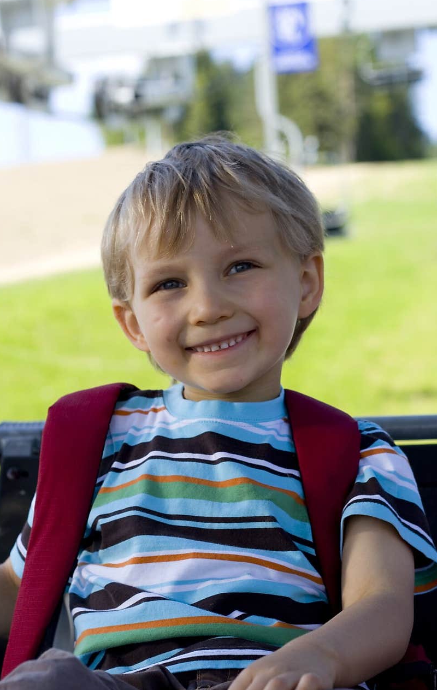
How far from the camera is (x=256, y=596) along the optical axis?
4.66 ft

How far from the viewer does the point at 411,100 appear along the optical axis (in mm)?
43672

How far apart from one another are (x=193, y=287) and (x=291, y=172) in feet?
1.19

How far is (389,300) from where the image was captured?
47.0 ft

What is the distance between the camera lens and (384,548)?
1.41 metres

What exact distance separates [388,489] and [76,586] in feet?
1.83

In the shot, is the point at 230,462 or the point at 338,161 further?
the point at 338,161

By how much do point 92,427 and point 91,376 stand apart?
920cm

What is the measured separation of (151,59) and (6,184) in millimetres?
12624

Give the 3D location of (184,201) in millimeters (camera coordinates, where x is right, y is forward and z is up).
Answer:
(-60, 1596, 250)

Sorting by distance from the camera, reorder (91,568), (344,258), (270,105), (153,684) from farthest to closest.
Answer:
(344,258), (270,105), (91,568), (153,684)

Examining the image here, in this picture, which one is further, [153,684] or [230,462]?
[230,462]

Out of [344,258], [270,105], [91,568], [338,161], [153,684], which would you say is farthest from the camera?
[338,161]

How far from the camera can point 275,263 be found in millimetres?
1617

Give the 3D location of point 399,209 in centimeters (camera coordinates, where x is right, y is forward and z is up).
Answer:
(474, 2400, 355)

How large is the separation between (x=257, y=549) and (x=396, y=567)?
0.22 meters

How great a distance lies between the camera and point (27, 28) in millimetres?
9288

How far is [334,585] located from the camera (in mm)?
1463

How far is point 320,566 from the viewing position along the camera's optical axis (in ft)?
4.85

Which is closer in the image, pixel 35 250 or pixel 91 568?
pixel 91 568

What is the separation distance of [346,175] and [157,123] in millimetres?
6981

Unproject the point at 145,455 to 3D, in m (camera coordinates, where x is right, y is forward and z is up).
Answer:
(-0.13, 1.63, -0.20)

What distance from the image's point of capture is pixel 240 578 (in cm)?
143
